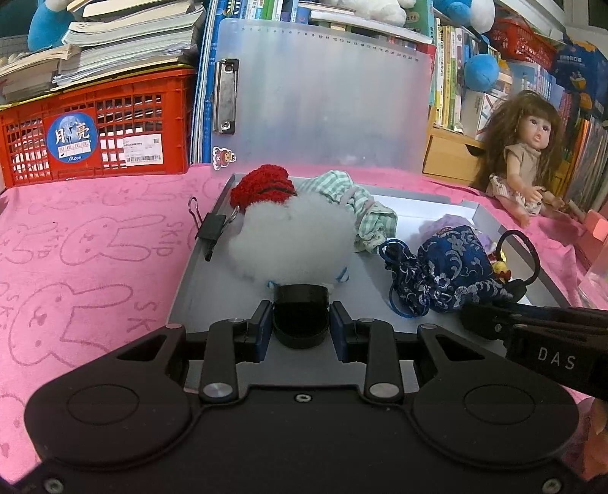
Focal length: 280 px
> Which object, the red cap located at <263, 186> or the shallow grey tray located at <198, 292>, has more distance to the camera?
That's the red cap.
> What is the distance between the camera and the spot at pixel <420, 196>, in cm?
That's 31 centimetres.
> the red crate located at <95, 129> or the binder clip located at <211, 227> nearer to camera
Should be the binder clip.
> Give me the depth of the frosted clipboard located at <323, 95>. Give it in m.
Maybe 0.36 metres.
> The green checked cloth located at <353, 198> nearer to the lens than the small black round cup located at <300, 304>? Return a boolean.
False
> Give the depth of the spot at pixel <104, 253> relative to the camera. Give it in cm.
Roughly 20 centimetres from the viewpoint.
